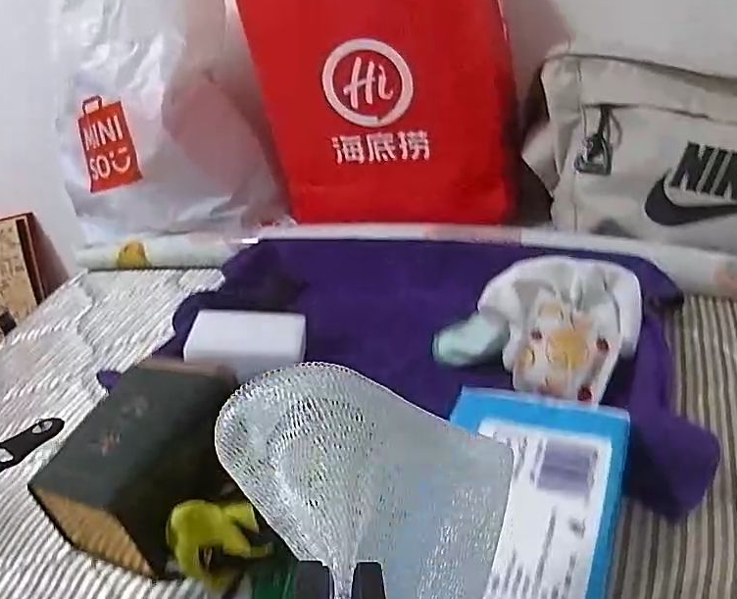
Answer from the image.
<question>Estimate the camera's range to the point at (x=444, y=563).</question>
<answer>5.1 in</answer>
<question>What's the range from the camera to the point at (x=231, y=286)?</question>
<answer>19.5 in</answer>
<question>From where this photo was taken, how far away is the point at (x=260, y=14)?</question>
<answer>20.7 in</answer>
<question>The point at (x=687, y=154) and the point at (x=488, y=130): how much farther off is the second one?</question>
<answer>3.4 in</answer>
